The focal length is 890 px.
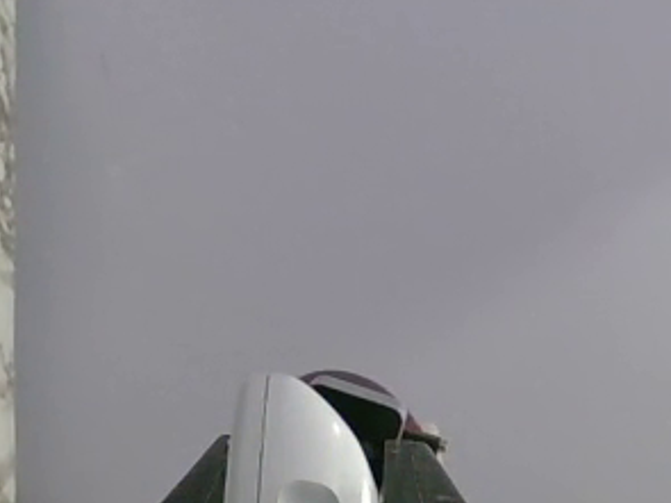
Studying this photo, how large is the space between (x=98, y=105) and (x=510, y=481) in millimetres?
521

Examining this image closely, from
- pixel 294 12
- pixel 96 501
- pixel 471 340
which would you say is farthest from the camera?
pixel 294 12

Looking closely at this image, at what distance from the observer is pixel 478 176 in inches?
34.24

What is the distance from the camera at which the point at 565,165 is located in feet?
2.877

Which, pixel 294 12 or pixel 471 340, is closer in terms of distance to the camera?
pixel 471 340

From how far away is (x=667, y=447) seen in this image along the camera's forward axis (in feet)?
2.705

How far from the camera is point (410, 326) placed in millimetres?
836

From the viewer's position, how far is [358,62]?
887 mm

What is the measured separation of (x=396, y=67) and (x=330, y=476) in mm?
815

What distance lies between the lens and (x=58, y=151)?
2.775 feet

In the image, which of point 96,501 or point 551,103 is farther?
point 551,103

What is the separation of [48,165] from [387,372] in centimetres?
36.7

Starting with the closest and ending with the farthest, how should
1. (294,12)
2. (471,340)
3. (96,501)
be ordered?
(96,501) → (471,340) → (294,12)

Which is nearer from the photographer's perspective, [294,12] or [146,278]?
[146,278]

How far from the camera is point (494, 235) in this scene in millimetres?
858

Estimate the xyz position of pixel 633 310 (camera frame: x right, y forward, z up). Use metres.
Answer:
(0.288, 0.850, -0.057)

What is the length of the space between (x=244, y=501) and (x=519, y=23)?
0.867 m

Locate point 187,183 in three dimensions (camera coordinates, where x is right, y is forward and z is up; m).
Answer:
(-0.138, 0.850, 0.062)

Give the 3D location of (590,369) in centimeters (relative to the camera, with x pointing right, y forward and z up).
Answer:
(24.3, 83.6, -11.3)

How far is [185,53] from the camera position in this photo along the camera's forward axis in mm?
876

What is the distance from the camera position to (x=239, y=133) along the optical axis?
0.864 m

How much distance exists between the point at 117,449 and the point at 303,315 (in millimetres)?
208

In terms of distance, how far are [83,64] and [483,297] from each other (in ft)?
1.431
